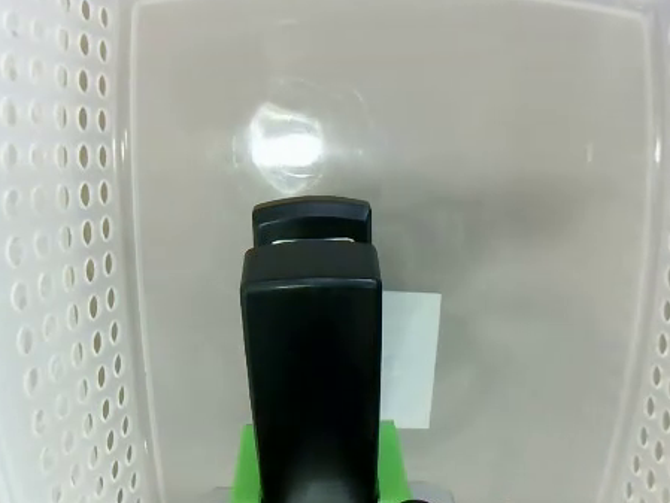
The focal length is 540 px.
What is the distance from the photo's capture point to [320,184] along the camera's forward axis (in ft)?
0.581

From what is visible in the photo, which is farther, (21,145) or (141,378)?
(141,378)

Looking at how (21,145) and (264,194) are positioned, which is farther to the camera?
(264,194)

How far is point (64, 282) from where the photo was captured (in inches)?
5.78

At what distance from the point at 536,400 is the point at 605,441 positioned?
0.036 m

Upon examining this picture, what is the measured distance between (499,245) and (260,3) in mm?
113

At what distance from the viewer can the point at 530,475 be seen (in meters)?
0.188

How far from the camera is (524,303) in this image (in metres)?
0.179

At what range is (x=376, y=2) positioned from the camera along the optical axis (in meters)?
0.166

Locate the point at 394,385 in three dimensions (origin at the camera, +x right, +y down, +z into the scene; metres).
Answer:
(0.021, 0.047, 0.186)

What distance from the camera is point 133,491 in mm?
184

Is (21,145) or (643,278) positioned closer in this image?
(21,145)

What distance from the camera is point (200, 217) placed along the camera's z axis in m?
0.181

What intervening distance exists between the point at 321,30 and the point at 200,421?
0.481ft

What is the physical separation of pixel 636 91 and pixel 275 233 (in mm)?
135

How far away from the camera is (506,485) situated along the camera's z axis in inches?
7.46

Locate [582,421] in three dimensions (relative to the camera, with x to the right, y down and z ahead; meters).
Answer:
(0.094, 0.062, 0.183)

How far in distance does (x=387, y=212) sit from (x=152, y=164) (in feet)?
0.268

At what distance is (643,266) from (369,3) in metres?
0.130

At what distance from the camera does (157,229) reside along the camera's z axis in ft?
0.601

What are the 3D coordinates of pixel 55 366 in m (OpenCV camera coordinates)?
(-0.081, 0.032, 0.140)
